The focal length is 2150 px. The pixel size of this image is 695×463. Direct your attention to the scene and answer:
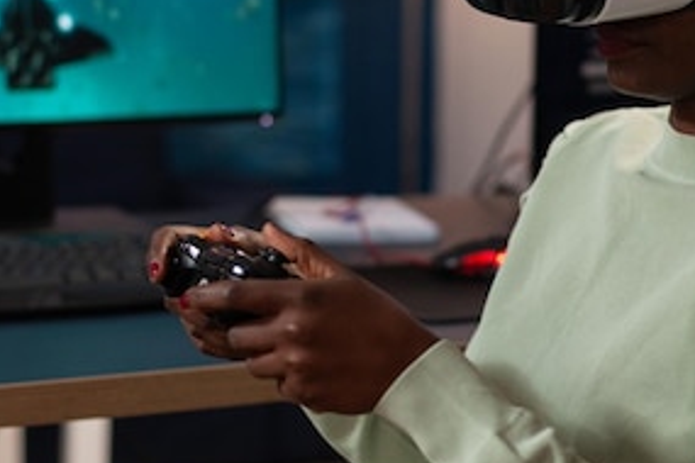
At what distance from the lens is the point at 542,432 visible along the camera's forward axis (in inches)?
47.5

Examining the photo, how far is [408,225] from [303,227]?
0.38 ft

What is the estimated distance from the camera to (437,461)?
3.94 feet

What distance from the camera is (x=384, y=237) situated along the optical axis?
2.33 m

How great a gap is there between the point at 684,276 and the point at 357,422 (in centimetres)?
31

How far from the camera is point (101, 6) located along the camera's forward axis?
237cm

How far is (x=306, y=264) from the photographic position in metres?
1.35

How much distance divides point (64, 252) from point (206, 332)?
0.85 m

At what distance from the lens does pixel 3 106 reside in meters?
2.34

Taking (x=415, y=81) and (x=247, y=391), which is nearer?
(x=247, y=391)

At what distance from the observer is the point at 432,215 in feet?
8.10

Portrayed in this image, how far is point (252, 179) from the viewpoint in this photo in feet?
14.7

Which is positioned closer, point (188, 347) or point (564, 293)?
point (564, 293)

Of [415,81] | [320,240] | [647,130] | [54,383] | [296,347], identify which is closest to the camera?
[296,347]

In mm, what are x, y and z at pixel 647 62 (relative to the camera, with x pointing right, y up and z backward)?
(183, 103, -1301)

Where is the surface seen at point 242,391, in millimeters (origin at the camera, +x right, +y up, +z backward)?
(-90, -137, -1855)

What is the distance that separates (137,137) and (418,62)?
3.63 ft

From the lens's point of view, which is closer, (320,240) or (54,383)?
(54,383)

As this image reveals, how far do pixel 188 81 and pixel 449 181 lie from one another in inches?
90.9

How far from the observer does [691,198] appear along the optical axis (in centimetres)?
135

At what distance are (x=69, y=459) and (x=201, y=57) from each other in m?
0.89

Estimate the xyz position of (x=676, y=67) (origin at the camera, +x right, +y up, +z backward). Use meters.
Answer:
(0.20, 0.10, -1.30)

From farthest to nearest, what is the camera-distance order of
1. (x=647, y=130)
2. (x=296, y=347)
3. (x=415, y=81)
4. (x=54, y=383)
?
(x=415, y=81)
(x=54, y=383)
(x=647, y=130)
(x=296, y=347)
